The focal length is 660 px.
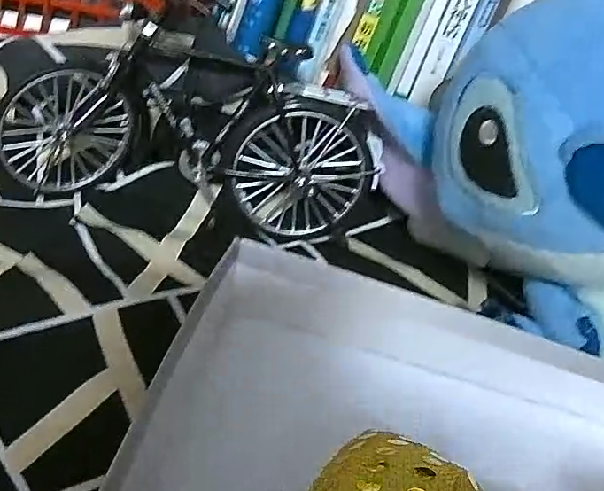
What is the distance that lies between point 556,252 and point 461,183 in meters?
0.046

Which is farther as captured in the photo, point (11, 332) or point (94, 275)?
point (94, 275)

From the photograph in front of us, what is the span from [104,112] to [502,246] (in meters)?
0.182

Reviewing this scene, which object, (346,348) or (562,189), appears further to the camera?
(346,348)

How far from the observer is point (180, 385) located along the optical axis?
19.0 cm

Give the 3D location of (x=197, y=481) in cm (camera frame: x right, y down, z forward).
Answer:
(-3.2, 6.9, 18.8)

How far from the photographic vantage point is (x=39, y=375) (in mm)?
208

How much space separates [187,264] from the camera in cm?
27.7

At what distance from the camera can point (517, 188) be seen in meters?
0.229

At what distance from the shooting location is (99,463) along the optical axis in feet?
0.616

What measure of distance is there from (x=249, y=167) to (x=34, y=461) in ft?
0.552

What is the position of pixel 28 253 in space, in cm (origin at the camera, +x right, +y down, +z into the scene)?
(-11.3, 0.0, 25.7)

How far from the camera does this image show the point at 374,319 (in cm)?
24.5

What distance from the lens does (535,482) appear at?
0.713 feet

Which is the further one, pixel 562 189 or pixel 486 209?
pixel 486 209

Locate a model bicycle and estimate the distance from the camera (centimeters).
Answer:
(190,123), 29.9 centimeters

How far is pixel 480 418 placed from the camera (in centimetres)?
23.6

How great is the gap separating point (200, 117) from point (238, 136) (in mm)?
20

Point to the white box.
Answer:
(297, 336)
